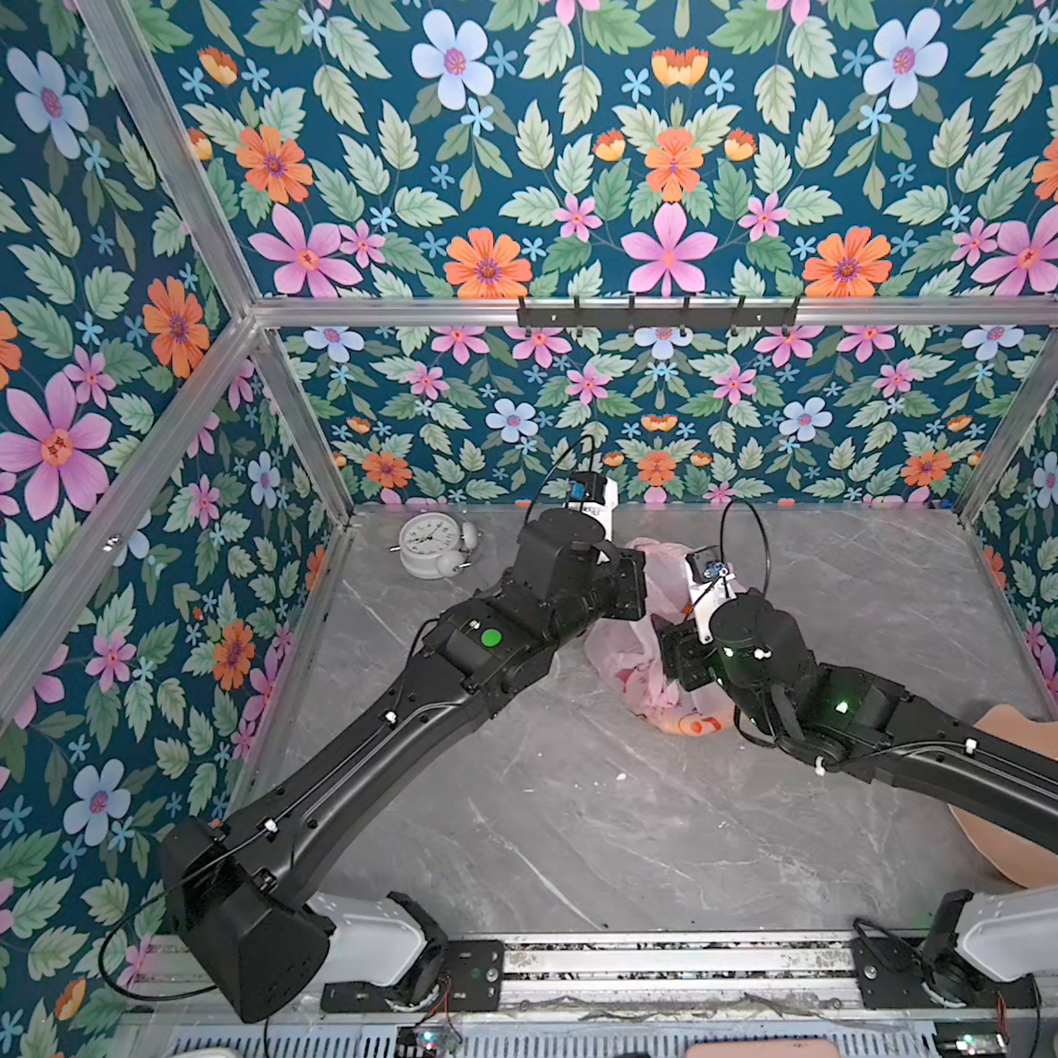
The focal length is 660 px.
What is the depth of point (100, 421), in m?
0.720
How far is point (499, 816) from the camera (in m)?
0.879
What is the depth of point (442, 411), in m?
1.105
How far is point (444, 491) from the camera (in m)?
1.245
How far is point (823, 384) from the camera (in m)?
1.076
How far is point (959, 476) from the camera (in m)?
1.225
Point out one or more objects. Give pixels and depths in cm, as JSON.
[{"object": "black hook rail", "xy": [631, 318], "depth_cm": 93.9}]
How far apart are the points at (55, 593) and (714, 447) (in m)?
0.920
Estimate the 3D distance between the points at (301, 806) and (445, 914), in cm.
47.4
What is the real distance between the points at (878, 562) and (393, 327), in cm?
88.9
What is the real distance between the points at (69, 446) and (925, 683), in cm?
111.9
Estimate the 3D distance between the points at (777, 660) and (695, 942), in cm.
45.3
